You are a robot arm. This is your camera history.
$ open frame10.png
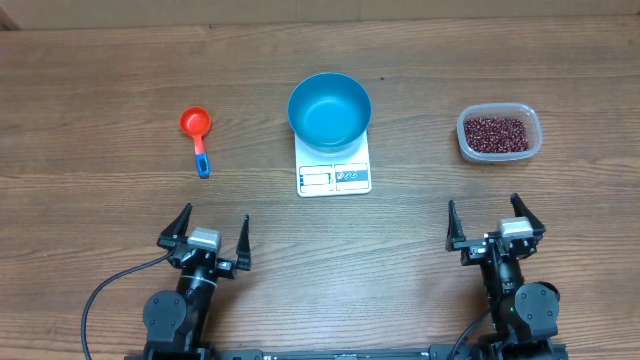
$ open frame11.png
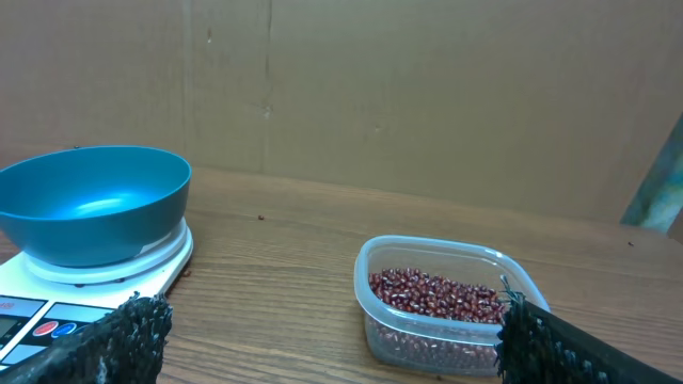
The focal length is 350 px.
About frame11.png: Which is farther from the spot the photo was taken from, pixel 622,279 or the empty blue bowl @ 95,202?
pixel 622,279
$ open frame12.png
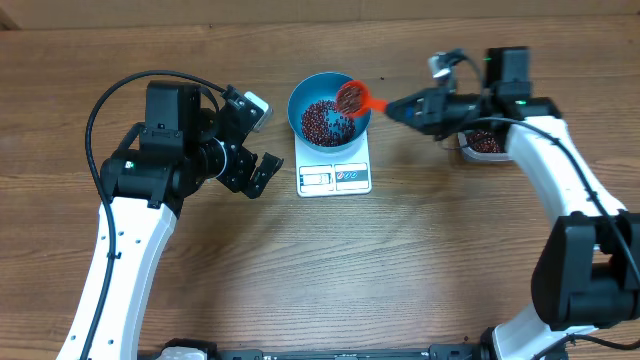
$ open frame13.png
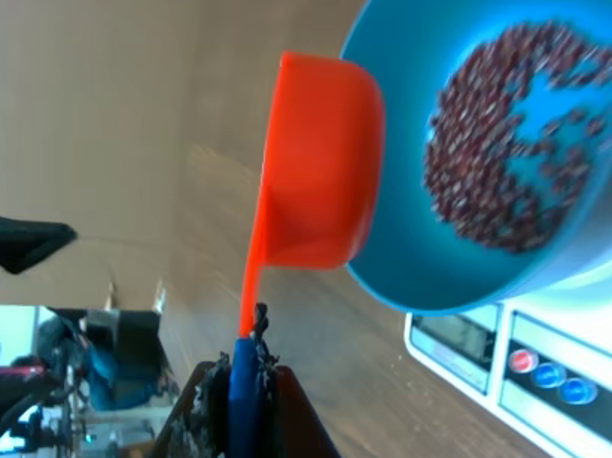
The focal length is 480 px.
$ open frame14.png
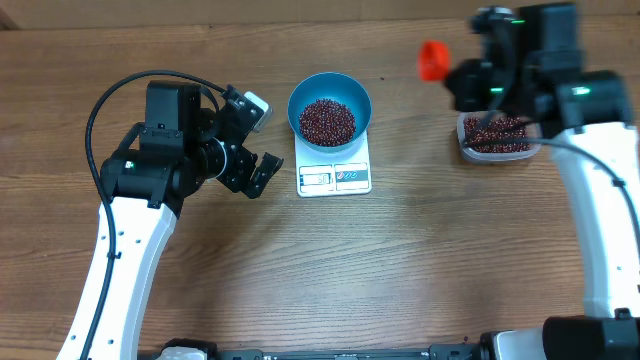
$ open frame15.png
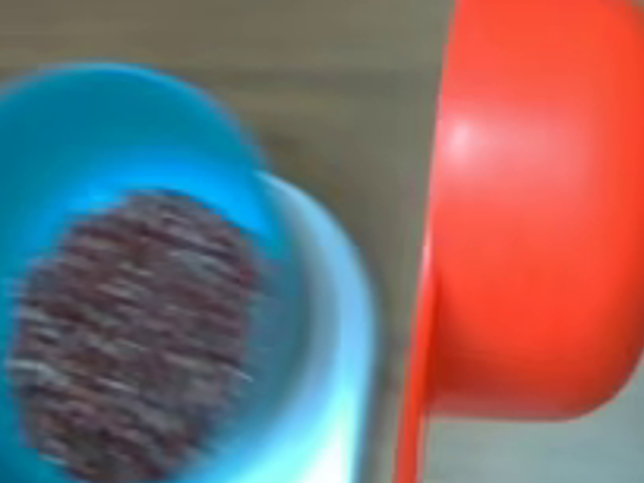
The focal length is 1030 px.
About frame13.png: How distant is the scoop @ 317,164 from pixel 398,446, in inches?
12 inches
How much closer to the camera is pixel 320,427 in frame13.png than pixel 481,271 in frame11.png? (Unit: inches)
11 inches
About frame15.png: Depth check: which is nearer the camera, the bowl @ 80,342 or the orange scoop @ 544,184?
the orange scoop
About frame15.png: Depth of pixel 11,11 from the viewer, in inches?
21 inches
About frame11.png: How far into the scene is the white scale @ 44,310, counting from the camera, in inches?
11 inches
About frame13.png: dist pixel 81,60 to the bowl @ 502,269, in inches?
32 inches
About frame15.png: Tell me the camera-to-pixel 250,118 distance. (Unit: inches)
18 inches
